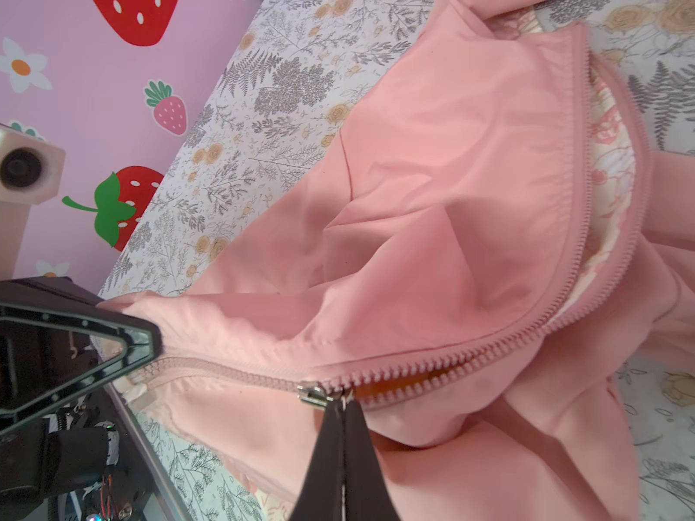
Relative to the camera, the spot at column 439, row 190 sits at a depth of 0.243 metres.
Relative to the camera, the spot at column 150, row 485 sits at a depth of 0.339 metres.
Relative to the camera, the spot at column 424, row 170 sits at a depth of 0.262 metres.
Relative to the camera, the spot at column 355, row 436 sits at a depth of 0.077 metres.
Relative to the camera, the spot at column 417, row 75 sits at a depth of 0.267 metres.
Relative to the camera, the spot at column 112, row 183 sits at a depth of 0.543 metres.
